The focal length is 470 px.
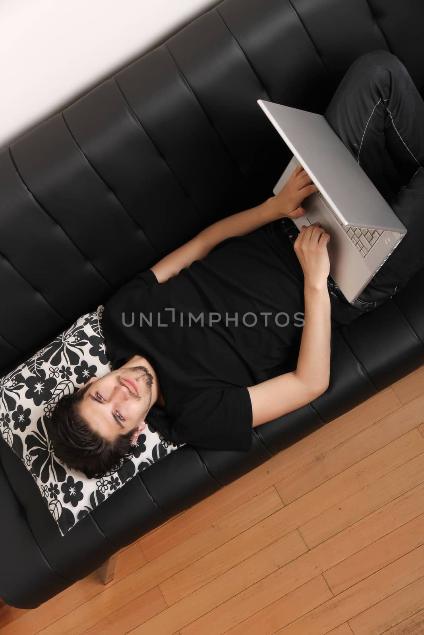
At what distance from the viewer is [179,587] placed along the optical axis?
1.69 metres

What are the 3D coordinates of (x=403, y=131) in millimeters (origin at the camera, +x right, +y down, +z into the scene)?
(518, -503, 1272)

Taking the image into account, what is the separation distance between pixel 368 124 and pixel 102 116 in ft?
2.36

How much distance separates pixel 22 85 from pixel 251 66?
657 mm

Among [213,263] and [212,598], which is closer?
[213,263]

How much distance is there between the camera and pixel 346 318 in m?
1.33

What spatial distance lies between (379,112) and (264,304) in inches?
23.6

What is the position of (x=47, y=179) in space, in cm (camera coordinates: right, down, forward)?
(-46, -38, 130)

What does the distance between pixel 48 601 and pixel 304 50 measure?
204 cm

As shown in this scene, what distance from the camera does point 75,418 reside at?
1.22 m

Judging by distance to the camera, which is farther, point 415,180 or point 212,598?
point 212,598

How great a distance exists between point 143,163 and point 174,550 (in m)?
1.35

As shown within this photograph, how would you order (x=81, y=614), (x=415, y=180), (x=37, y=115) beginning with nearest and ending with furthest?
(x=415, y=180) < (x=37, y=115) < (x=81, y=614)

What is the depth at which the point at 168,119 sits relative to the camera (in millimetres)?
1298

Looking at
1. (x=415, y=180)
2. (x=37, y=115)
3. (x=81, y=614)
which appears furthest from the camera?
(x=81, y=614)

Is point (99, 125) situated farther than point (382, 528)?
No

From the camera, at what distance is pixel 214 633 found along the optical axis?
5.33 ft

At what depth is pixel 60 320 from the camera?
5.17 ft

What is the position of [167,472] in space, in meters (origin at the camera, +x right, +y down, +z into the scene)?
(-0.13, 0.46, 1.38)

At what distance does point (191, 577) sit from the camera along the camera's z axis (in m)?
1.69

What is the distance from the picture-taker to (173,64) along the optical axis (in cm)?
127

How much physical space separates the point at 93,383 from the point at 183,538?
0.82 meters

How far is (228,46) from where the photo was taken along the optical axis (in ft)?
4.10
